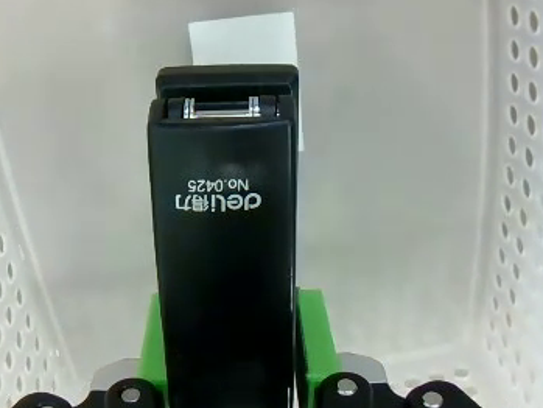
(1) Guess how far the point at (x=86, y=73) is from the lens. Tell me briefly.
Solution: That's 18.2 centimetres.
(2) closer to camera: the basket floor at (x=77, y=19) or the point at (x=414, y=170)? Tell me briefly.
Solution: Looks like the basket floor at (x=77, y=19).
(3) How much distance lies between the basket floor at (x=77, y=19) and the point at (x=414, y=170), point to point? Tell me briefly.
Solution: About 13.4 centimetres apart.
(4) ok so the stapler at (x=223, y=249) and the point at (x=238, y=44), which one is further away from the camera in this shot
Tell me briefly.
Solution: Farther: the point at (x=238, y=44)
